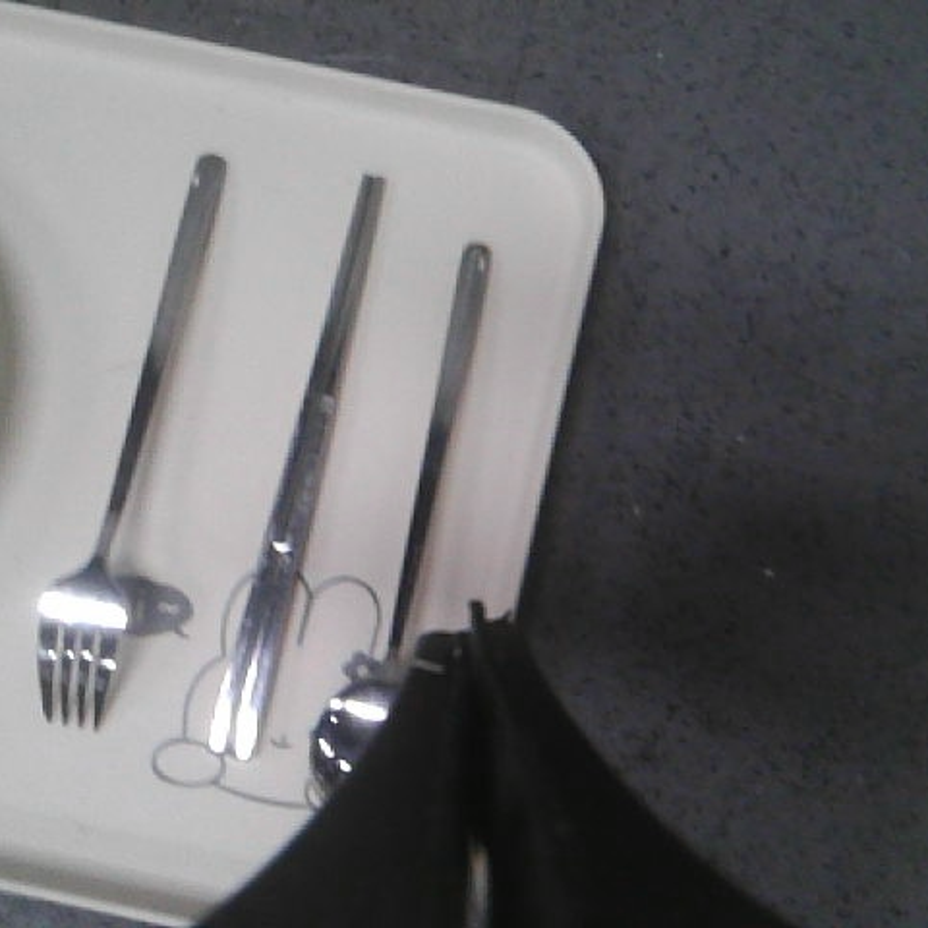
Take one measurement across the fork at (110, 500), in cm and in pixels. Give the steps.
Real span ≈ 17.6 cm
Edge pixels: (58, 713), (195, 163)
Span in the image = √((195 - 58)² + (713 - 163)²) = 567 px
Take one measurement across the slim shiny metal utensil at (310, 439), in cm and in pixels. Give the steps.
Real span ≈ 18.4 cm
Edge pixels: (229, 750), (380, 178)
Span in the image = √((380 - 229)² + (750 - 178)²) = 592 px
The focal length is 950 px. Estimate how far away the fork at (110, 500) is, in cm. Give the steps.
Depth = focal length · real span / span in the image = 950 · 17.6 / 567 = 29.5 cm
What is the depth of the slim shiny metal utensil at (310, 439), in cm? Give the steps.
Depth = focal length · real span / span in the image = 950 · 18.4 / 592 = 29.5 cm
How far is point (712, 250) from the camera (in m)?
0.311
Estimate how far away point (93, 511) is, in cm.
29.5
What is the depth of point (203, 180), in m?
0.306
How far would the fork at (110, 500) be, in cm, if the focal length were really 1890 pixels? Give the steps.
Depth = focal length · real span / span in the image = 1890 · 17.6 / 567 = 58.7 cm
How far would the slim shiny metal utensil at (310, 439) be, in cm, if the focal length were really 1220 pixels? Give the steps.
Depth = focal length · real span / span in the image = 1220 · 18.4 / 592 = 37.9 cm
